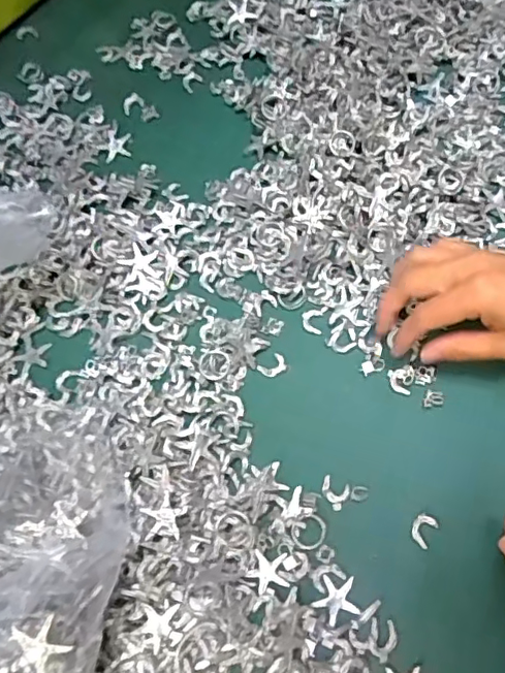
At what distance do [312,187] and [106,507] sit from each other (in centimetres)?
26.9

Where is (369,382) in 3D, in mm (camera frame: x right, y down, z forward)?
(83, 32, 389)

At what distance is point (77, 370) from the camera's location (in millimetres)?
448

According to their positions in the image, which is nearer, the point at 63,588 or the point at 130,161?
the point at 63,588

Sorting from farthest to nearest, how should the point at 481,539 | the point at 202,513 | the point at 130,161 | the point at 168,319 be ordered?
the point at 130,161
the point at 168,319
the point at 202,513
the point at 481,539

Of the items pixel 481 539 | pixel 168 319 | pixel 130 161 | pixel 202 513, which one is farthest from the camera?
pixel 130 161

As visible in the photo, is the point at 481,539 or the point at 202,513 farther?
the point at 202,513

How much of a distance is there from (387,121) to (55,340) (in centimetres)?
30.8

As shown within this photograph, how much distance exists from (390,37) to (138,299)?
310 millimetres

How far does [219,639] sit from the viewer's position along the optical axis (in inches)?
13.28

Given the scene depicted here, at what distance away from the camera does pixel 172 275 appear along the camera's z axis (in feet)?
1.52

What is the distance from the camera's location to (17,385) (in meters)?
0.45

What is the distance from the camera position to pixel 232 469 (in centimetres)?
38.5

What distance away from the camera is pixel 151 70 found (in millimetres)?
567

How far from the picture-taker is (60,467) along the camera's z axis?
408 millimetres

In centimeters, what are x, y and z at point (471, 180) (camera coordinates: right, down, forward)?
(17.0, -11.9, 42.4)

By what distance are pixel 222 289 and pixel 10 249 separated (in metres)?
0.16

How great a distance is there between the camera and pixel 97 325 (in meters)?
0.46

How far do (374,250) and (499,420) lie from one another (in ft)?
0.50

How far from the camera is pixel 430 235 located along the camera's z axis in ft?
1.35

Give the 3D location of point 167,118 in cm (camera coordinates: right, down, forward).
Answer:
(-6.3, -18.6, 53.9)

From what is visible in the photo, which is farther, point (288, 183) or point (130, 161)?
point (130, 161)

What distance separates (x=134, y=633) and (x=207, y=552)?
5.5cm
